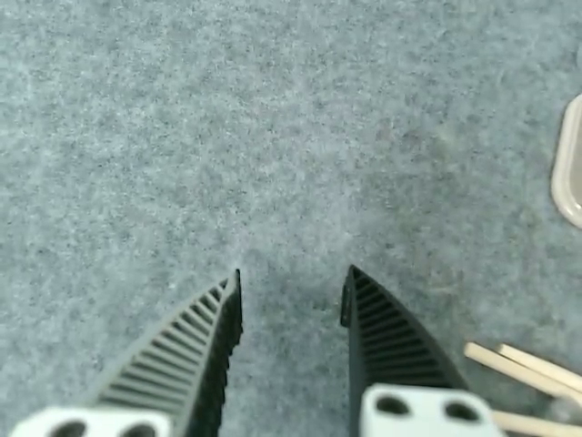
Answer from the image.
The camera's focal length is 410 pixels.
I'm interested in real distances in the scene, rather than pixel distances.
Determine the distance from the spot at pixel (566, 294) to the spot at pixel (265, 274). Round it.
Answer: 13 centimeters
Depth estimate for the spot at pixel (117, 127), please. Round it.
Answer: 19 centimeters
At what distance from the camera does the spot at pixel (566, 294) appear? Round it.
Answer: 17 centimeters
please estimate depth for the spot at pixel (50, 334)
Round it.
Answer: 16 centimeters
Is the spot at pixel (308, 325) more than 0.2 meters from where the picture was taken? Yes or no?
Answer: no
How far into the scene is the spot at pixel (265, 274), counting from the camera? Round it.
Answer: 17 centimeters
